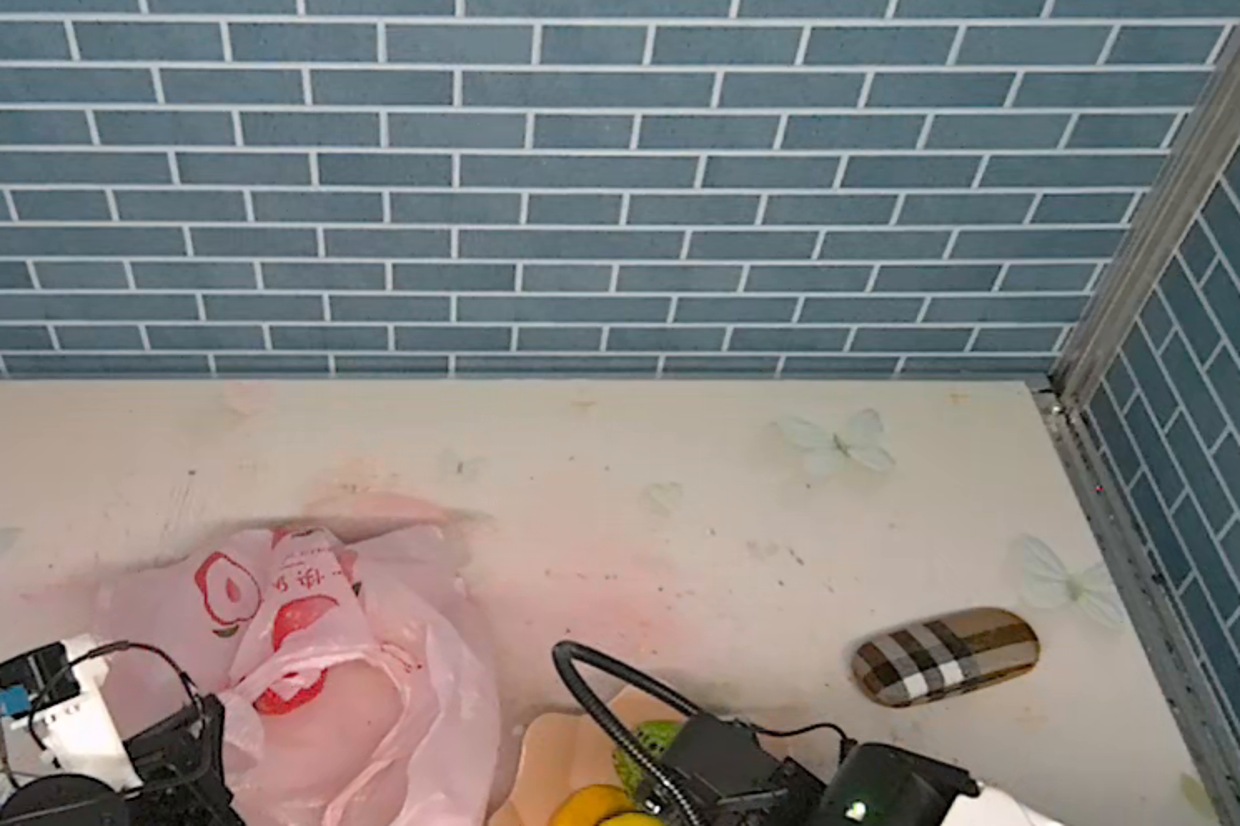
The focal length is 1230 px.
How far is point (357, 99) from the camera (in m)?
1.028
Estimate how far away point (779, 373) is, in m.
1.278
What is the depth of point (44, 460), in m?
1.184
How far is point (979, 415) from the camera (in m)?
1.228
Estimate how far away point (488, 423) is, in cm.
122.4
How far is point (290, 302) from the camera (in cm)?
119.6
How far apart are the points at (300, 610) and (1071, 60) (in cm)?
76.5
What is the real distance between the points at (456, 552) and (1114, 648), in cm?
57.0
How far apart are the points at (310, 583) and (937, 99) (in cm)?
66.0
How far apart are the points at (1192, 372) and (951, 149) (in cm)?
29.6
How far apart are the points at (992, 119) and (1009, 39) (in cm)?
7.3
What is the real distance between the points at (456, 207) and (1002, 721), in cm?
63.8
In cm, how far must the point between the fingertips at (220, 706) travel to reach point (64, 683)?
12.6
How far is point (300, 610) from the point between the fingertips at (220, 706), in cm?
15.9
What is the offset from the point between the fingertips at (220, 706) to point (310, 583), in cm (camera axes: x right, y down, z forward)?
3.6, -6.2, 17.1
